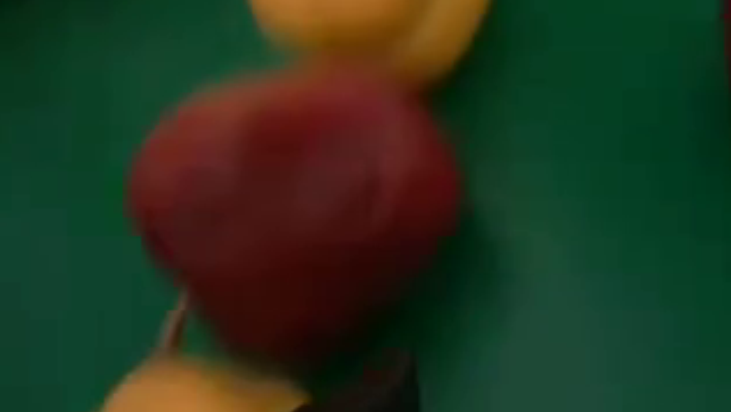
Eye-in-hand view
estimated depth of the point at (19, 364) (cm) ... 28.2
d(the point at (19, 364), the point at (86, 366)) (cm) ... 2.8
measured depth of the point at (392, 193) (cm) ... 19.1
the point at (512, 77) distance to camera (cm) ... 25.7
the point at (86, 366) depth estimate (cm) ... 27.0
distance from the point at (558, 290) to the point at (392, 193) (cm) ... 6.1
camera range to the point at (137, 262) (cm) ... 28.3
